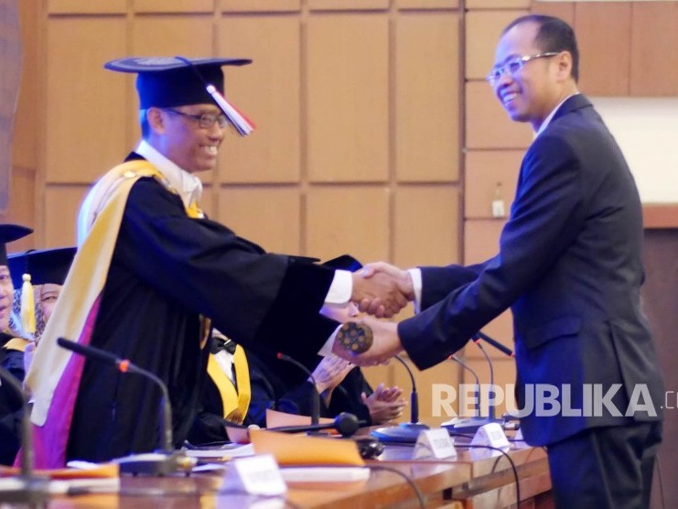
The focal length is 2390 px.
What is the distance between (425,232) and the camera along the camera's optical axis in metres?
16.0

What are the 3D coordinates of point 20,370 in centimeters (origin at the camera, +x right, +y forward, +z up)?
(-133, 996, -48)

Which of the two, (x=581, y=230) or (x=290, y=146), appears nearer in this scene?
(x=581, y=230)

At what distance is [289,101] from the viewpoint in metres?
16.1

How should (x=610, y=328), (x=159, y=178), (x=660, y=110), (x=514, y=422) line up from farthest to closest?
1. (x=660, y=110)
2. (x=514, y=422)
3. (x=159, y=178)
4. (x=610, y=328)

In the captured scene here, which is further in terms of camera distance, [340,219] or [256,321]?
[340,219]

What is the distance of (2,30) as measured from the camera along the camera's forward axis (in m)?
14.6

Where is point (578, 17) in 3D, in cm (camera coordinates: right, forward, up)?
(156, 1557, 154)

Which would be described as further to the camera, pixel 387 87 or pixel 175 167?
pixel 387 87

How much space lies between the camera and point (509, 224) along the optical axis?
21.0 ft

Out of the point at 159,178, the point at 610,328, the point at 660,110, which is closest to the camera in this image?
the point at 610,328

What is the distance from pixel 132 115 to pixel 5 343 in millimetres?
6176

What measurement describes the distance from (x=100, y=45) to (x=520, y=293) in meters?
10.4

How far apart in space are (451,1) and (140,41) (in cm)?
216

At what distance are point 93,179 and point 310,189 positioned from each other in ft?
4.86

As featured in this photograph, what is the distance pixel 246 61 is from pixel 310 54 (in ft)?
29.0

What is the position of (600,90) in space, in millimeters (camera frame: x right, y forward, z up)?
(1693, 15460, 1063)

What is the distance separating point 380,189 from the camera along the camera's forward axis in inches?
634

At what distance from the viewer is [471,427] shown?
8662 millimetres

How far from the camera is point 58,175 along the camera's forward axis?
16.4 m

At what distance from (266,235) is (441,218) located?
1189 millimetres

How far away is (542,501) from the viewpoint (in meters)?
8.07

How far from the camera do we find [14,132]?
610 inches
